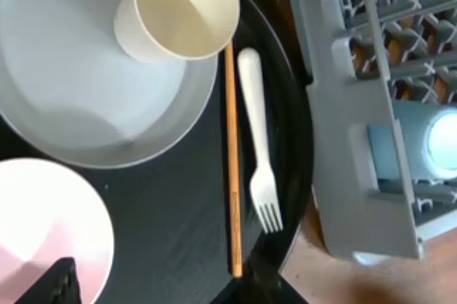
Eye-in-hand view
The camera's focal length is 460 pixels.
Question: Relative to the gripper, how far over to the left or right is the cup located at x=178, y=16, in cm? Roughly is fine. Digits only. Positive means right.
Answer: 1

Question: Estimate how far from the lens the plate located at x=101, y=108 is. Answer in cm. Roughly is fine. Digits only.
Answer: 37

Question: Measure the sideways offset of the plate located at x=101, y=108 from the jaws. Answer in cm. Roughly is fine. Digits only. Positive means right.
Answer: -5

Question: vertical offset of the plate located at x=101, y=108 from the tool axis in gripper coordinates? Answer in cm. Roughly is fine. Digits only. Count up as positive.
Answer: -8

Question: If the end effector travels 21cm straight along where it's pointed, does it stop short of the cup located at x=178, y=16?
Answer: yes

